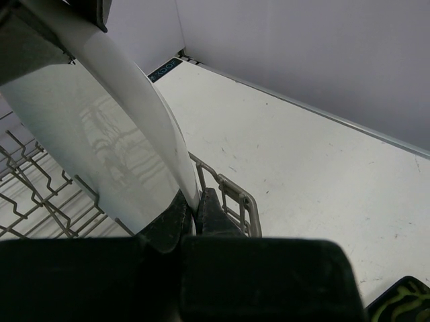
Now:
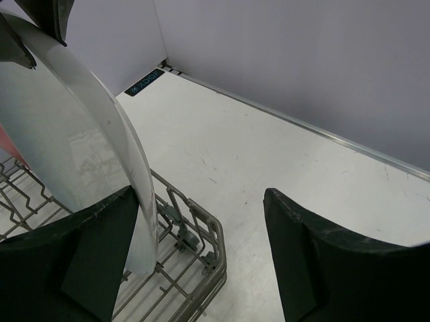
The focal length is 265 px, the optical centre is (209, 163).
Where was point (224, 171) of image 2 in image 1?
[244, 160]
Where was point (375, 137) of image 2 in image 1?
[404, 127]
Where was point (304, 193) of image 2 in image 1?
[328, 183]
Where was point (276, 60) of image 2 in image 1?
[300, 47]
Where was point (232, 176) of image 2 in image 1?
[253, 164]
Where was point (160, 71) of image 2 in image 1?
[178, 60]
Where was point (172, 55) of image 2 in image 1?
[190, 45]
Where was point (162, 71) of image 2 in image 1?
[180, 60]
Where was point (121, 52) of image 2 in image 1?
[140, 40]
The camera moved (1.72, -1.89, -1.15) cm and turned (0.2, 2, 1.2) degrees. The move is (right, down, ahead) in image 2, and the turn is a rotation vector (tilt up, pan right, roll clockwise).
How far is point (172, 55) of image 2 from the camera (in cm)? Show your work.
In image 1: (190, 45)
Lens distortion: small
Without the rotation = (190, 45) rotated by (-0.2, -2, -1.2) degrees = (178, 46)
Shift in y = 46 - 55 = -9 px, too small to triangulate
Depth by eye ≈ 66.4 cm
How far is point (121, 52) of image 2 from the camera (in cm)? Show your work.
In image 1: (140, 40)
Lens distortion: small
Without the rotation = (140, 40) rotated by (-0.2, -2, -1.2) degrees = (128, 41)
Shift in y = 41 - 52 = -11 px
Pixels from centre = 41 - 163 = -122 px
Depth = (focal length * move down - pixels from centre * move ahead) / shift = (265 * (-1.89) - (-122) * (-1.15)) / (-11) = (-500.85 - 140.3) / (-11) = -641.15 / (-11) = 58.3 cm
